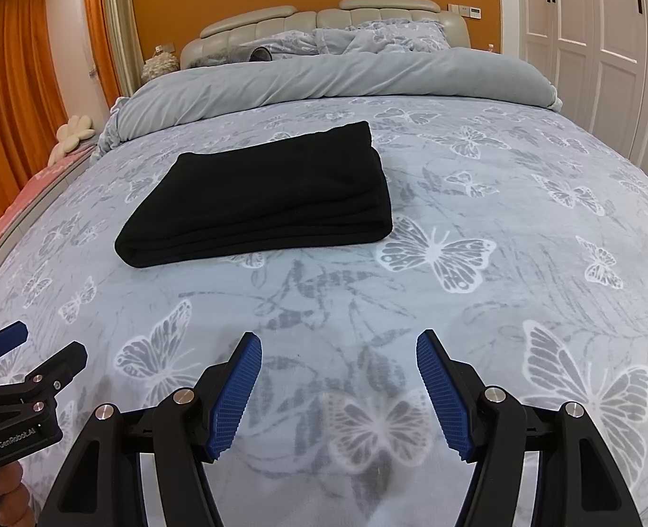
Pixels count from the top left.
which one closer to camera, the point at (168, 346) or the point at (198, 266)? the point at (168, 346)
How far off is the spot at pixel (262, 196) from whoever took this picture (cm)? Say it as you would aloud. twenty-seven centimetres
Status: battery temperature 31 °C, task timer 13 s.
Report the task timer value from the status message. The task timer reads 13 s.
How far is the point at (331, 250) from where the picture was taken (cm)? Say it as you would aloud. twenty-seven centimetres
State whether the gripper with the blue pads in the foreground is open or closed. Open
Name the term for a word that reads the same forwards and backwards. A palindrome
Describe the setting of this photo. It is a bedroom, with a large bed filling most of the view.
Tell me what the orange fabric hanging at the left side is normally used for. Covering a window
